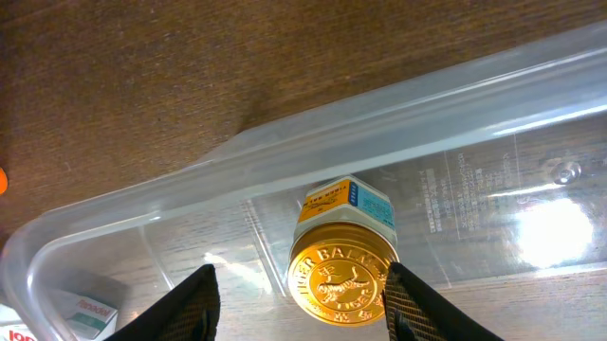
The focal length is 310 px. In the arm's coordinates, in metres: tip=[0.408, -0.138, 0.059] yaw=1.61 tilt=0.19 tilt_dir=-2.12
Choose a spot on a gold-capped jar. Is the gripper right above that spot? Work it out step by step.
Gold-capped jar: pixel (344, 245)
Where the gripper would land: (306, 257)
Error right in the picture ≈ 0.012 m
Error up in the picture ≈ 0.007 m
Picture right, in the arm's axes = (cos(yaw), sin(yaw)) = (cos(1.61), sin(1.61)) = (-0.039, 0.999)
Picture up, in the arm's axes = (-sin(yaw), cos(yaw)) = (-0.999, -0.039)
Move = error right × picture right + error up × picture up = 0.012 × (-0.039, 0.999) + 0.007 × (-0.999, -0.039) = (-0.007, 0.012) m
Target = tip + move = (0.408, -0.138) + (-0.007, 0.012) = (0.401, -0.126) m
Distance to move = √((-0.007)² + 0.012²) = 0.014 m
Lined up (within 0.02 m)? 0.014 < 0.02, so yes
